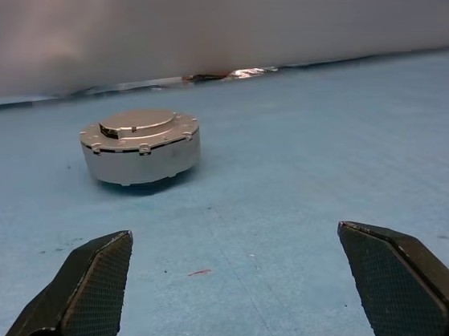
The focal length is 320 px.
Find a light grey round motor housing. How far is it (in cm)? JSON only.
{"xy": [138, 146], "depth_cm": 21.9}
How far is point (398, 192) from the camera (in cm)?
22.7
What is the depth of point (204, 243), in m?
0.186
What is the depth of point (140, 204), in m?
0.221
